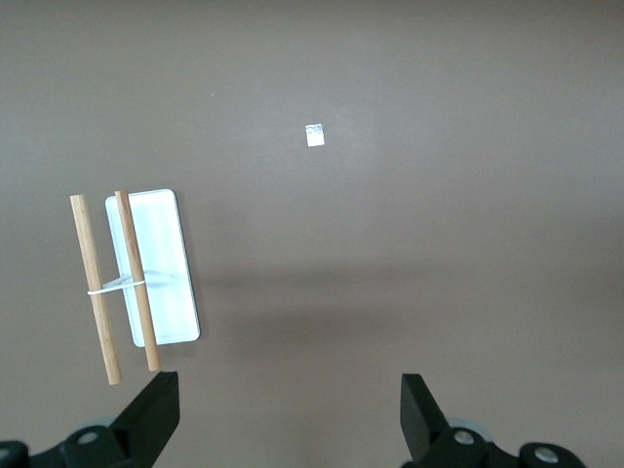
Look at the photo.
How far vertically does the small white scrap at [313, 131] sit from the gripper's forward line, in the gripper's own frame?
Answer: up: 18.5 centimeters
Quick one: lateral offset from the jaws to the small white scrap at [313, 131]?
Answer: right: 0.7 centimeters
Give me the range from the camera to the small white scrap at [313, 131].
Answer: 55.7 centimeters
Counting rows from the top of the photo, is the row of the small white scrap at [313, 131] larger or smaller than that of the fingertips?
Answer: smaller
